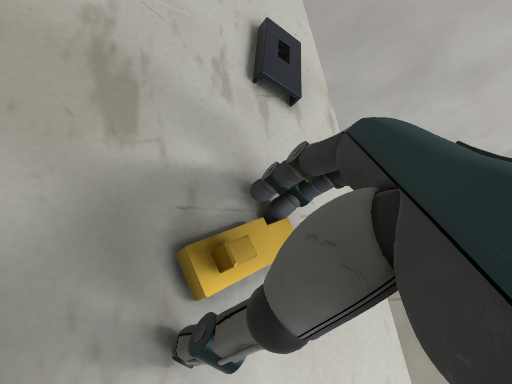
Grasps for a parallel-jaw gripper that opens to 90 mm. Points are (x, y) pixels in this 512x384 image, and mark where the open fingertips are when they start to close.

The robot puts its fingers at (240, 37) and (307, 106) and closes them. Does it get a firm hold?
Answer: Yes

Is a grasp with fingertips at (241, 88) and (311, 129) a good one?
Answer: No

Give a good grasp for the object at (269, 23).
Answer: [[244, 58], [302, 72]]

